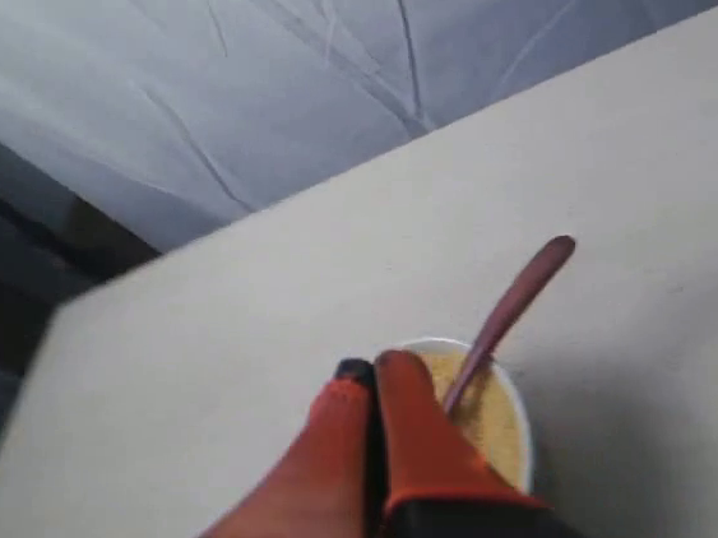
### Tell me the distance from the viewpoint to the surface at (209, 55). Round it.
roughly 65 centimeters

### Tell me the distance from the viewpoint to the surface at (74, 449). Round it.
roughly 64 centimeters

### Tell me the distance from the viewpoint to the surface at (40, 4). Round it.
roughly 65 centimeters

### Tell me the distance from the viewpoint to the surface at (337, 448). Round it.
roughly 9 centimeters

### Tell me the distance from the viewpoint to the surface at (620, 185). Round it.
roughly 36 centimeters

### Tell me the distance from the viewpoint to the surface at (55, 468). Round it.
roughly 65 centimeters

